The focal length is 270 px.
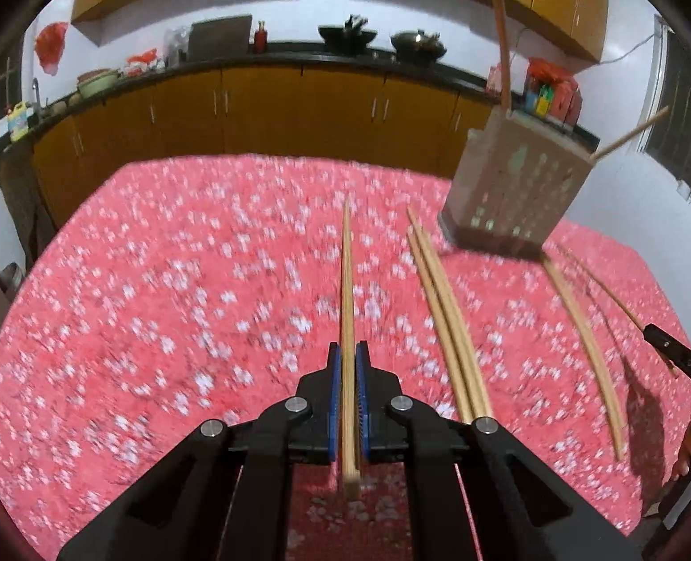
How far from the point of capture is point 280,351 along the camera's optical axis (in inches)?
6.36

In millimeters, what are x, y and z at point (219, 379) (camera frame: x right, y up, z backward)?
(-74, -58, -142)

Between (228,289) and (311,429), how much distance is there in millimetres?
147

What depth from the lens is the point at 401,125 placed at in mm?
1177

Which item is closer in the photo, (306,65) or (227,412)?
(227,412)

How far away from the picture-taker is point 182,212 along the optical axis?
24.3cm

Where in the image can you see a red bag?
[52,48]

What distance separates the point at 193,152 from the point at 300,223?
133.9cm

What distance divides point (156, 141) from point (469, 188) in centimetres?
155.3

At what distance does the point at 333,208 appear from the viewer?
0.274 m

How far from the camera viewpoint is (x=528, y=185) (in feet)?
0.667

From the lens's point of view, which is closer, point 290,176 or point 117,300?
point 117,300

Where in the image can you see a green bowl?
(97,80)

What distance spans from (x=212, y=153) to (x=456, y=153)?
1295 millimetres

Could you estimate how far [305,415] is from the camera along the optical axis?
69 mm

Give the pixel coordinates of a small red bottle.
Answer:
(260, 37)

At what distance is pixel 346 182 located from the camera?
0.315 metres

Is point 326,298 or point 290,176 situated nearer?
point 326,298

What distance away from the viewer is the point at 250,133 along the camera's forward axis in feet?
3.769

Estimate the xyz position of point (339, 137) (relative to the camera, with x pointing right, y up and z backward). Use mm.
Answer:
(-32, 698, -1217)

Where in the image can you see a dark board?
[220,35]
